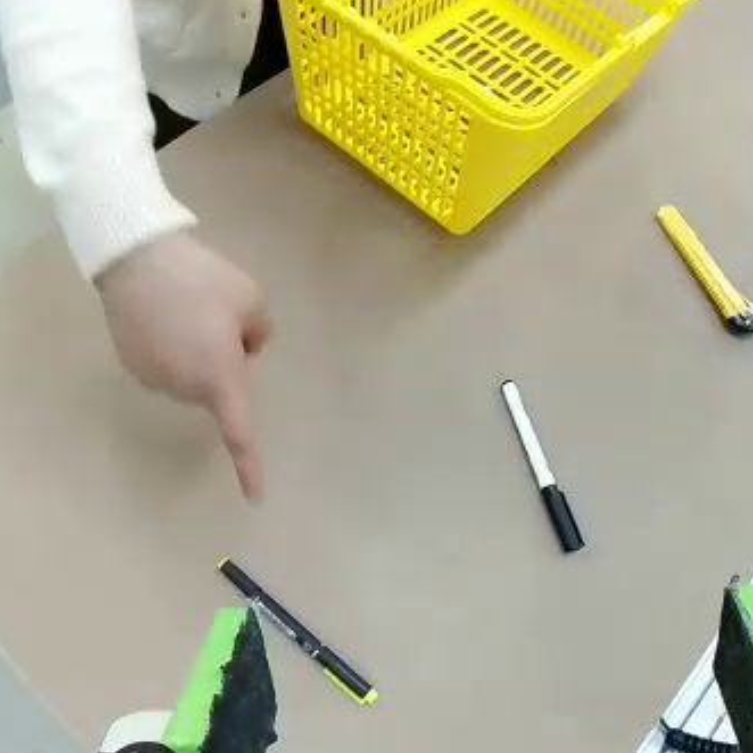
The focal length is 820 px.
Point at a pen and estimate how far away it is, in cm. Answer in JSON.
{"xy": [299, 635], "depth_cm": 50.4}
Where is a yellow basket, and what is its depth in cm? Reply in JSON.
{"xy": [476, 1], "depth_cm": 81.1}
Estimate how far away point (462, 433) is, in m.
0.603
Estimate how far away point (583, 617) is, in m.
0.556
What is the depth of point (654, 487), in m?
0.613
